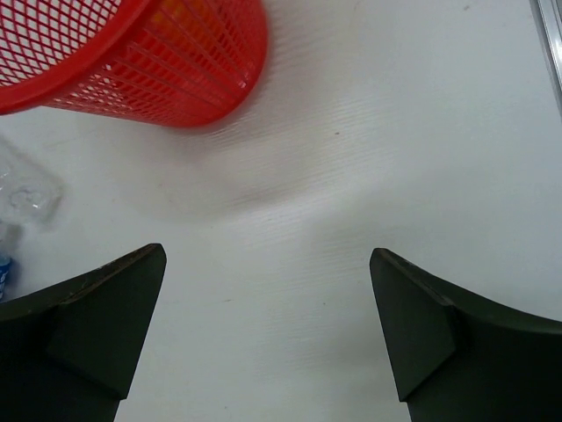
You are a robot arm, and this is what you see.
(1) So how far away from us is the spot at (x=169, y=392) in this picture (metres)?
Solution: 0.394 m
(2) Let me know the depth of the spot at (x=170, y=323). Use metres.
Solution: 0.392 m
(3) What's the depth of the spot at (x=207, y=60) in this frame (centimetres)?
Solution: 24.5 cm
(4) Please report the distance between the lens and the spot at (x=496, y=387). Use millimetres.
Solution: 64 mm
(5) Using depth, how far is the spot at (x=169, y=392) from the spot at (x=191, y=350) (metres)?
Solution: 0.060 m
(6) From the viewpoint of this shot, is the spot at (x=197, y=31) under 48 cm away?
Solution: yep
